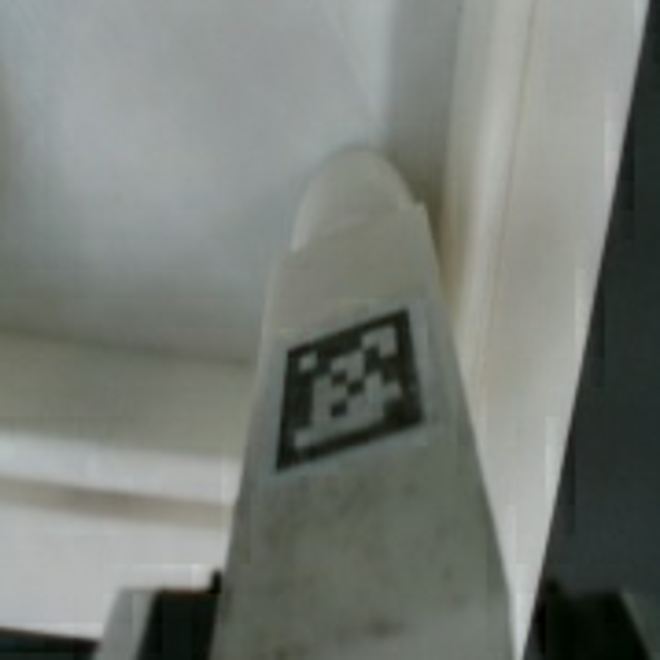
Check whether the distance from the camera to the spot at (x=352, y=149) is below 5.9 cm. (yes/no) No.
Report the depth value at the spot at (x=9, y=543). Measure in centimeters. Somewhere near 13.1 cm.
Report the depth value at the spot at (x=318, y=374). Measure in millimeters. That's 89 mm.
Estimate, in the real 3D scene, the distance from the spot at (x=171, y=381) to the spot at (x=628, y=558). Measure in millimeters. My estimate is 132 mm.
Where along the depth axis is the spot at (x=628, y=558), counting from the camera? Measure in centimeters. The spot at (x=628, y=558) sits about 16.8 cm away.
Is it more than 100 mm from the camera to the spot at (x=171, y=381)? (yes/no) Yes.
